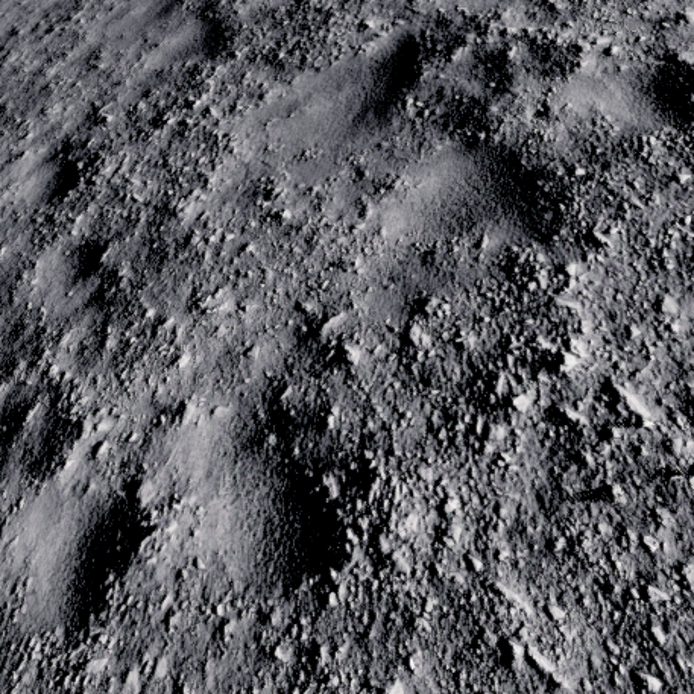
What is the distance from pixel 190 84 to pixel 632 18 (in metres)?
3.78

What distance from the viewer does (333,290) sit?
9.43 ft

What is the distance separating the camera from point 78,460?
8.82 feet

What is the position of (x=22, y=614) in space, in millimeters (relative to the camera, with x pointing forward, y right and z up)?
(2264, -1555, -1284)

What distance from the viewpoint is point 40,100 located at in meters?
5.76

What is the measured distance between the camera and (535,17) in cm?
385

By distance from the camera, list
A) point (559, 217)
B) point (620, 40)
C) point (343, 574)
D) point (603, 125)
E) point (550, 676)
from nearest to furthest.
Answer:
point (550, 676), point (343, 574), point (559, 217), point (603, 125), point (620, 40)

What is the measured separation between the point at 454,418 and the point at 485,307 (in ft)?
2.11

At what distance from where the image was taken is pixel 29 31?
7.32 m

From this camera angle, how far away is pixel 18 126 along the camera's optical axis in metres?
5.53

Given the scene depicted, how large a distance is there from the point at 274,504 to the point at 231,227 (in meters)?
2.07

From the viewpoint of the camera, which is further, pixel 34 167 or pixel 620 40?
pixel 34 167

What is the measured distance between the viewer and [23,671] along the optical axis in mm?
2106

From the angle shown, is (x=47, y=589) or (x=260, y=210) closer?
(x=47, y=589)

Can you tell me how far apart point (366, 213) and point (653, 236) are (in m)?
1.60

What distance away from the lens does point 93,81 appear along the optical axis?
5631 mm

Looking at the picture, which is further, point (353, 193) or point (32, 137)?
point (32, 137)

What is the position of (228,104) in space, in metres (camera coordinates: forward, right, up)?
(4.47, -1.05, 2.15)

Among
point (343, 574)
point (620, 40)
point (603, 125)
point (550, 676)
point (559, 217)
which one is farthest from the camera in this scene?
point (620, 40)

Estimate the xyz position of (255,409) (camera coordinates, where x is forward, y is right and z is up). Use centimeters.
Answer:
(256, -48, -34)

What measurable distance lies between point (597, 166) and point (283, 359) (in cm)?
211

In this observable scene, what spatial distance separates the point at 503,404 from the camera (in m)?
2.20

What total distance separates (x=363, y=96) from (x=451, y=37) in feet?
2.90
